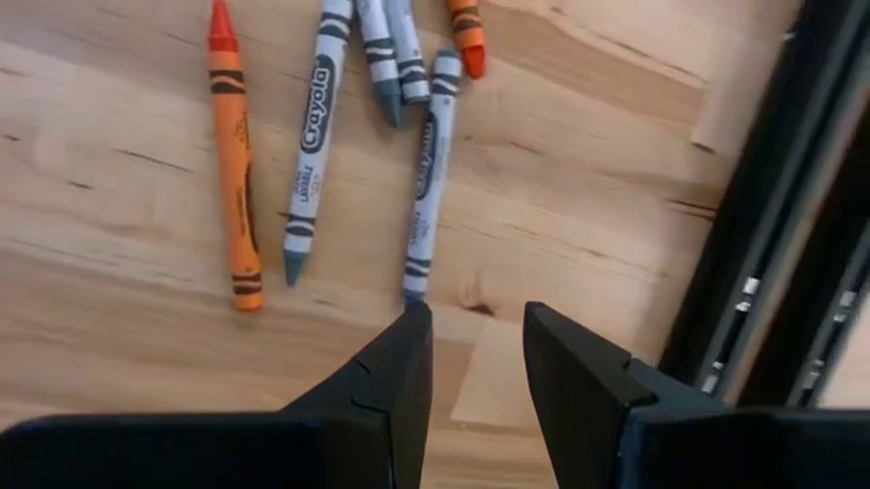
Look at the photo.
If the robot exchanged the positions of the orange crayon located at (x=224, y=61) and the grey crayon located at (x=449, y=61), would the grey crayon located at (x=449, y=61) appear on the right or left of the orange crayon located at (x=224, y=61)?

left

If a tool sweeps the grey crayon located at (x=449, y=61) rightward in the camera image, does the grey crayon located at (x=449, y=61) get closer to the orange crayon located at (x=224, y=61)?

no

